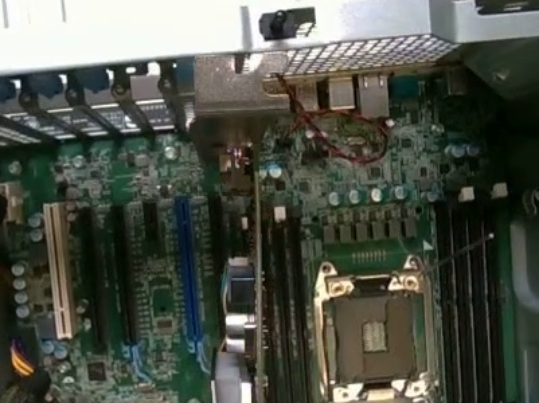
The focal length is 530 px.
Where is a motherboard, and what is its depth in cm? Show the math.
Pixel: (393, 379)
Endpoints: (13, 320), (511, 290)
Span in pixels = sqrt((511 - 13)^2 + (320 - 290)^2) = 499 px
True span ≈ 32.2 cm
Depth = focal length * true span / span in pixels = 530 * 32.2 / 499 = 34.2 cm
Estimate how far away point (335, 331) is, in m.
0.340
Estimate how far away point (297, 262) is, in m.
0.336
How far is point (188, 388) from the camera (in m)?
0.345
